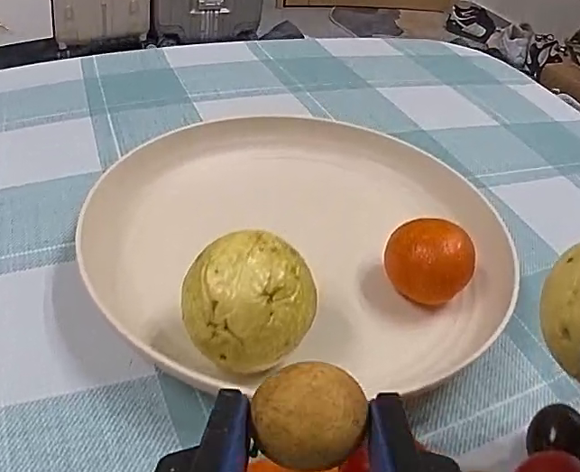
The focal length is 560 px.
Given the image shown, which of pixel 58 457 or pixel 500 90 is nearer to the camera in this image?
pixel 58 457

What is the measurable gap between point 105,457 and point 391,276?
0.156m

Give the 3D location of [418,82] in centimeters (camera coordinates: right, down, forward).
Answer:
(12.5, -15.1, 51.8)

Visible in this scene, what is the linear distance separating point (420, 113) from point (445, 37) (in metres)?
2.137

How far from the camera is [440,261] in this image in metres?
0.251

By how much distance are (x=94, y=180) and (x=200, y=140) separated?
73 millimetres

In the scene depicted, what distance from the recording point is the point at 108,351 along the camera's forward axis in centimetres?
23.6

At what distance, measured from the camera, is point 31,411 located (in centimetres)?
20.5

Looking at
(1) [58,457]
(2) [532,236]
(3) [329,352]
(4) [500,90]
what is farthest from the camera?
(4) [500,90]

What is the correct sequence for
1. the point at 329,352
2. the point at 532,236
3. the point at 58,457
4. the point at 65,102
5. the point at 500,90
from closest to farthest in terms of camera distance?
the point at 58,457, the point at 329,352, the point at 532,236, the point at 65,102, the point at 500,90

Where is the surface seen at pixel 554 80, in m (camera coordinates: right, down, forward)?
(0.906, -0.547, 1.712)

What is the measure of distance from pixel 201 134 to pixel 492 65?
0.414 m

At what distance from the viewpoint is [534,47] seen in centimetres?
204.3

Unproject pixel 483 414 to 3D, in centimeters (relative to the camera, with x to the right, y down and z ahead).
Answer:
(8.5, 7.8, 22.5)

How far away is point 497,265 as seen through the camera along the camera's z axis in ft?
0.865

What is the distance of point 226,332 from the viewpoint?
0.200 m

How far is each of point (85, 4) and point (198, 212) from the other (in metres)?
1.590

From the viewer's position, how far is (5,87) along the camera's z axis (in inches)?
17.53

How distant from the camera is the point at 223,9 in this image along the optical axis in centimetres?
171.4

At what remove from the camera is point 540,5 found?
217.3 centimetres

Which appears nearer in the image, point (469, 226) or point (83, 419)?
point (83, 419)

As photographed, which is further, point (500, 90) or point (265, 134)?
point (500, 90)
